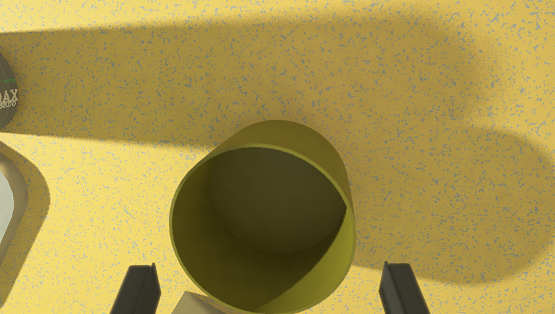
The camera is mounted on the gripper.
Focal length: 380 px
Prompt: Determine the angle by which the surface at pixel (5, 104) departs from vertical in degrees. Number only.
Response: 0

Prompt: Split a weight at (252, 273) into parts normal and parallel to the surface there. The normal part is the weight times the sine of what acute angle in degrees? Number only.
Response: 1

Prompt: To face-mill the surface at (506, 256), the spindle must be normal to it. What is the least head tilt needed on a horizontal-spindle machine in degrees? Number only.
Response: 90

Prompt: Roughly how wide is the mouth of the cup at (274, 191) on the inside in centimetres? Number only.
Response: 7.3

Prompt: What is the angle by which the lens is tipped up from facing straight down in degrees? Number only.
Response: 18

